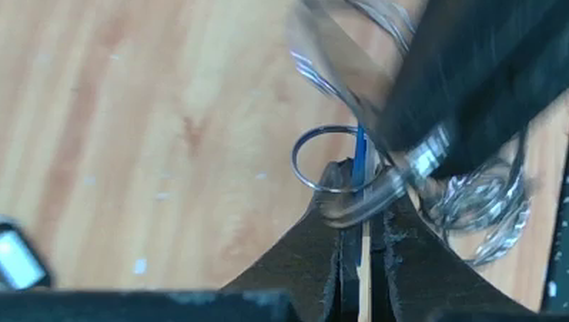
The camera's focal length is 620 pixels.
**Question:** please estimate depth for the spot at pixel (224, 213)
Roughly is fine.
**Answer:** 13 inches

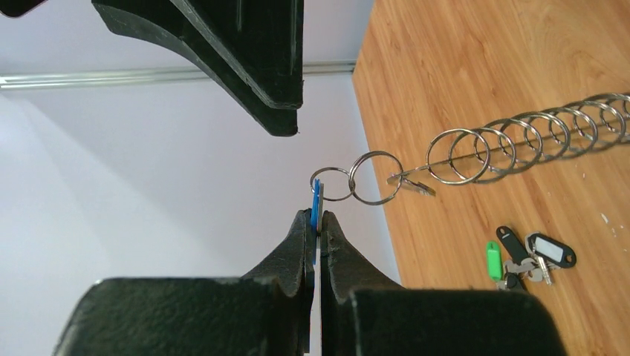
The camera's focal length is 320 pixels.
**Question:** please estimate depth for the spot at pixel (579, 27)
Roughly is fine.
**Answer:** 10 inches

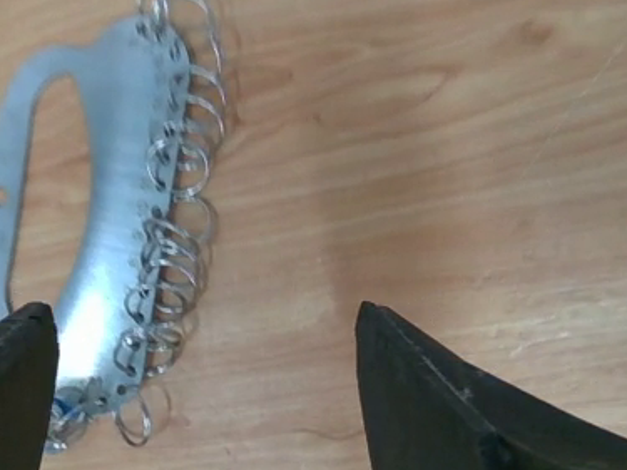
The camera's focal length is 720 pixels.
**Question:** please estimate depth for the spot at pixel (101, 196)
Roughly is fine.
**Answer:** 10 inches

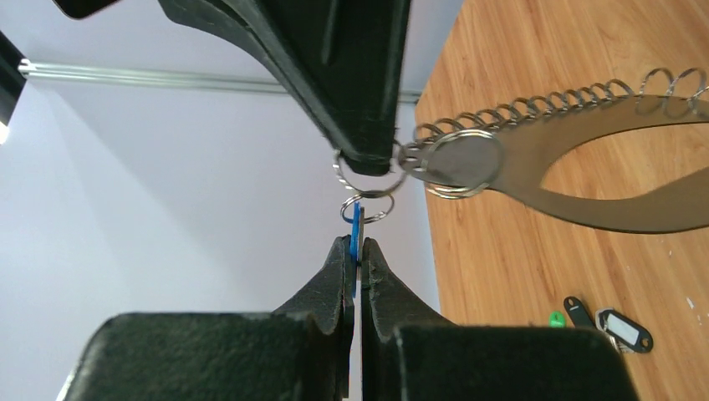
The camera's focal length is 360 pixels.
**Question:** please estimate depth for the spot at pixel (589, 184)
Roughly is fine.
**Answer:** 14 inches

